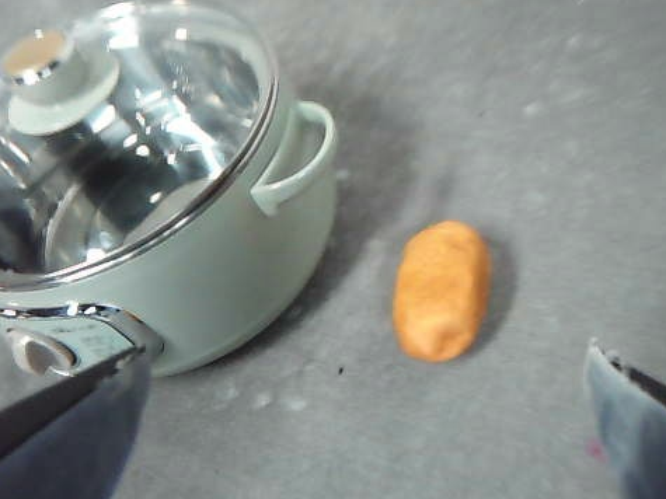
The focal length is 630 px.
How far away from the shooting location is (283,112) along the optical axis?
0.381 meters

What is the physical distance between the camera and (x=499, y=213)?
0.441 metres

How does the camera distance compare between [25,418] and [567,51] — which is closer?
[25,418]

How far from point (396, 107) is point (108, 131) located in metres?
0.227

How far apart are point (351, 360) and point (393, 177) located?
15.5 cm

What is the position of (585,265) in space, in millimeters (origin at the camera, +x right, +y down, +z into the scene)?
(163, 10, 398)

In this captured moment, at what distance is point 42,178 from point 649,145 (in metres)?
0.436

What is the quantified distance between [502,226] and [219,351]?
20.8 centimetres

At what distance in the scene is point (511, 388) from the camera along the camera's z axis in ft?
1.210

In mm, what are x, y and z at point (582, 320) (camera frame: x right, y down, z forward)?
(153, 44, 379)

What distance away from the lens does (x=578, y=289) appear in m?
0.390

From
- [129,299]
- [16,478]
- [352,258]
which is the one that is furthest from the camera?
[352,258]

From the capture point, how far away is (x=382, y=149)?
20.07 inches

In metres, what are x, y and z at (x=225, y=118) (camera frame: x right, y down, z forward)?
(-0.080, -0.098, 0.478)

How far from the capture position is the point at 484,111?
0.500 m

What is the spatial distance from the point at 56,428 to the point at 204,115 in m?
0.408

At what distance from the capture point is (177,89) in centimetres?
46.9

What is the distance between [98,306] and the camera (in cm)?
35.4

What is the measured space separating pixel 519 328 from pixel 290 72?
13.42 inches

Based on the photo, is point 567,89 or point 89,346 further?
point 567,89

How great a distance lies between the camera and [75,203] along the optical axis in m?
0.491

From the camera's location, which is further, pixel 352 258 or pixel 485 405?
pixel 352 258

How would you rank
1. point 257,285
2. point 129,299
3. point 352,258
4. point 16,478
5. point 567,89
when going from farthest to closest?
point 567,89 > point 352,258 > point 257,285 > point 129,299 > point 16,478
